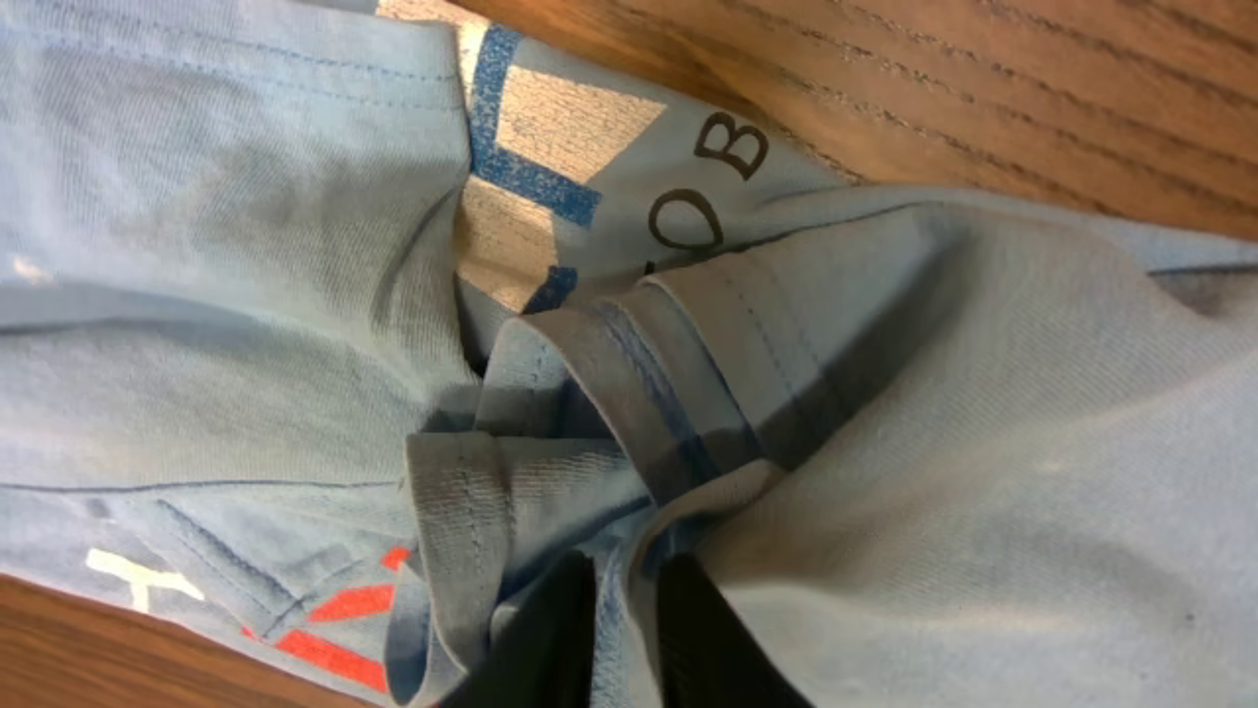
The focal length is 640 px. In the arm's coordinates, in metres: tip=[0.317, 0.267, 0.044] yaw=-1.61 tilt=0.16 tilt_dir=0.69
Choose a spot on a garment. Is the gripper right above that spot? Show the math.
Garment: pixel (901, 402)
Spot straight below the gripper: (635, 513)
Gap right in the image ≈ 0.041 m
Gap up in the image ≈ 0.025 m
Image right, in the arm's axes = (cos(yaw), sin(yaw)) = (cos(-1.61), sin(-1.61)) = (-0.039, -0.999)
Image up, in the arm's axes = (-sin(yaw), cos(yaw)) = (0.999, -0.039)
Move = gap right × image right + gap up × image up = 0.041 × (-0.039, -0.999) + 0.025 × (0.999, -0.039) = (0.023, -0.042) m
Target = tip + move = (0.317, 0.267) + (0.023, -0.042) = (0.340, 0.225) m
Length of the move = √(0.023² + (-0.042)²) = 0.048 m
Lined up (within 0.02 m)? 0.048 ≥ 0.02, so no
